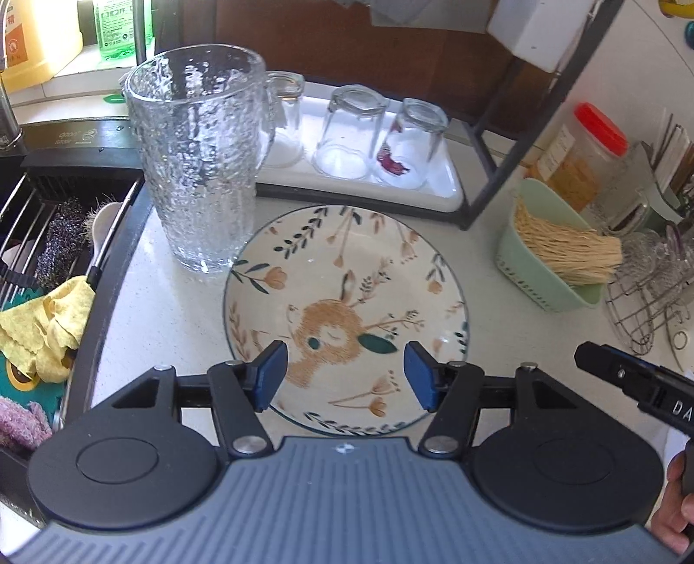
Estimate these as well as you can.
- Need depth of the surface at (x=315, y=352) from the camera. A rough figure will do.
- 0.23 m
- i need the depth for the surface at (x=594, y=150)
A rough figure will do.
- 0.30 m
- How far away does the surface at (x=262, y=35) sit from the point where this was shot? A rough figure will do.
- 0.23 m
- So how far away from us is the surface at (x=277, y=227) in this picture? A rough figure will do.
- 0.25 m
